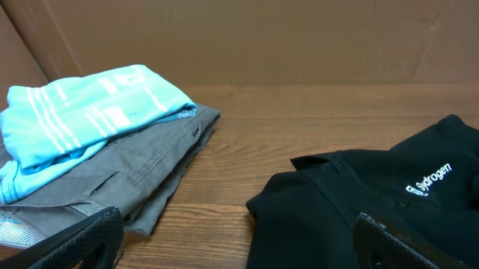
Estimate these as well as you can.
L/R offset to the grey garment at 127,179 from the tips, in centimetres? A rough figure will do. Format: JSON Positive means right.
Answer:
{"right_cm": -11}
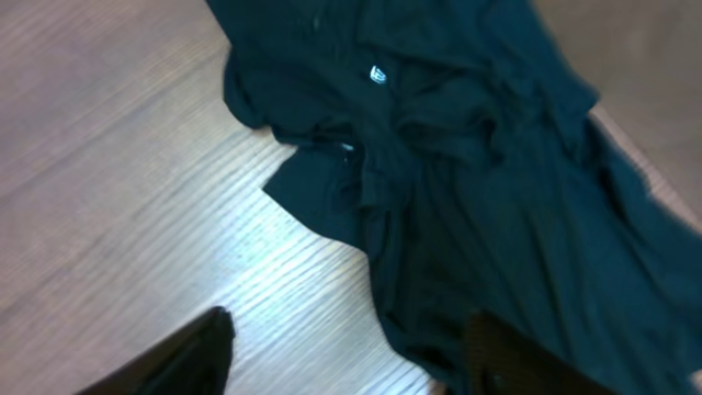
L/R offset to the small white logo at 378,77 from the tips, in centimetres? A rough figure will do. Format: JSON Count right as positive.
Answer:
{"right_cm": 3}
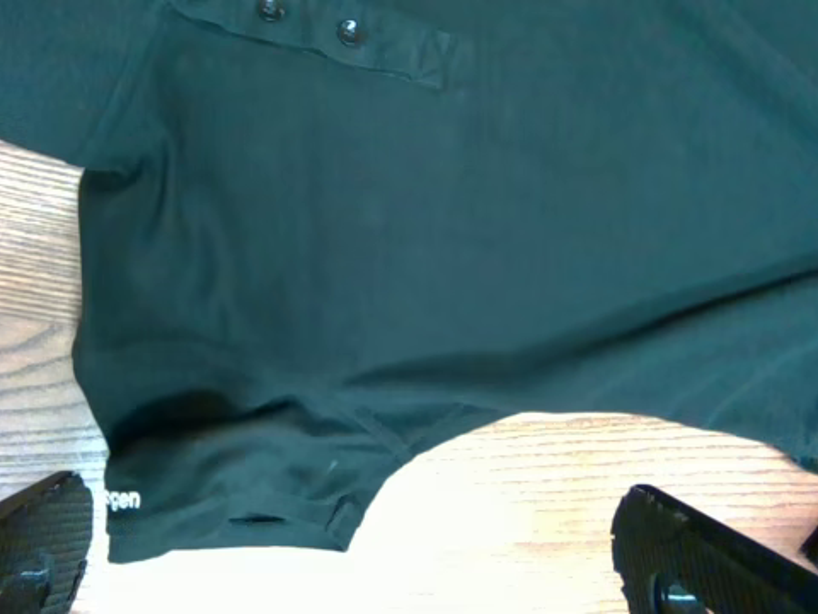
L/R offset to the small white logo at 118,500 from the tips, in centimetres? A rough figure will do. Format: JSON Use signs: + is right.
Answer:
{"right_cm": -12}
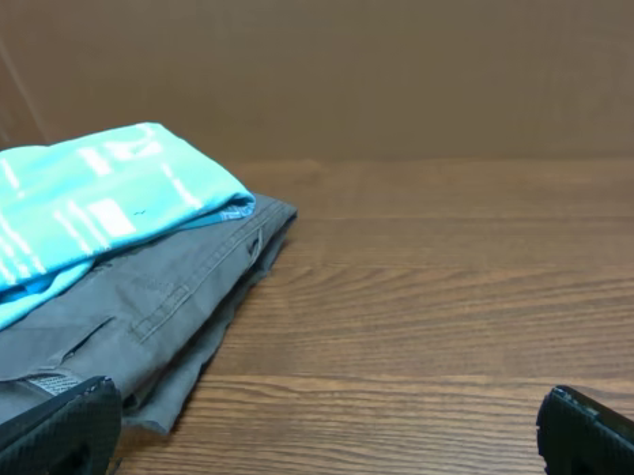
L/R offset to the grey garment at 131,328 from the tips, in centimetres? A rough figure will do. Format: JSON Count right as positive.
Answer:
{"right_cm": -11}
